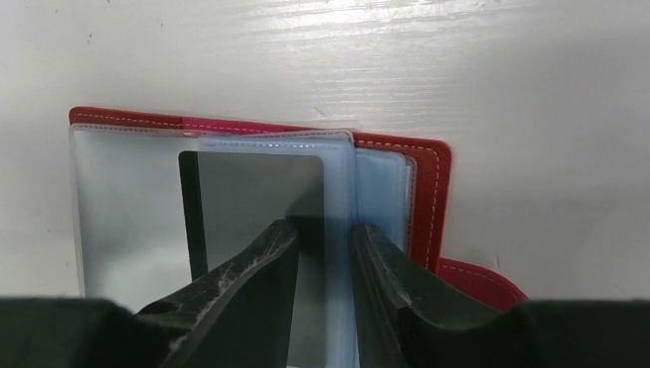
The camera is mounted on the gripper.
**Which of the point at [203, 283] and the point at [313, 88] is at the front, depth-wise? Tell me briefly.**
The point at [203, 283].

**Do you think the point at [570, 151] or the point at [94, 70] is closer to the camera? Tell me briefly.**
The closer one is the point at [570, 151].

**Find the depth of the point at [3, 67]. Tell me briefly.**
About 197 mm.

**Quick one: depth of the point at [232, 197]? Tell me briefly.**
Somewhere near 161 mm.

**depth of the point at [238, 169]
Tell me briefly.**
Estimated at 157 mm.

